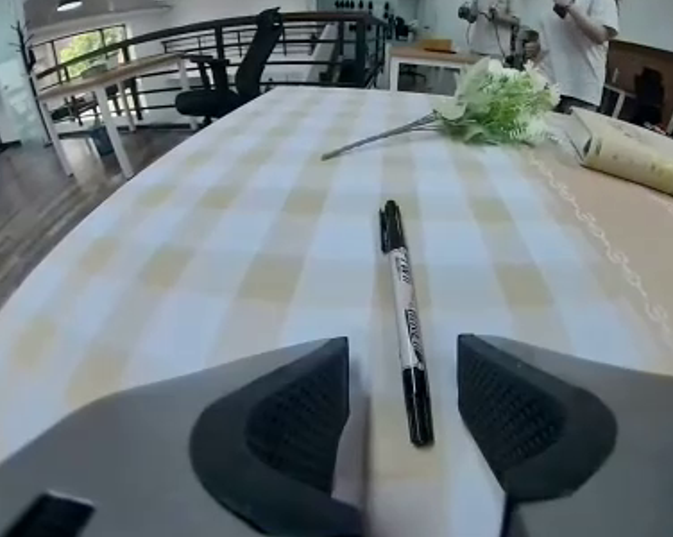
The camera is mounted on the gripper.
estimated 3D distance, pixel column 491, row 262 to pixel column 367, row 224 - 0.092m.
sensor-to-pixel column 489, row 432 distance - 0.080m.
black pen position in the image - column 407, row 323
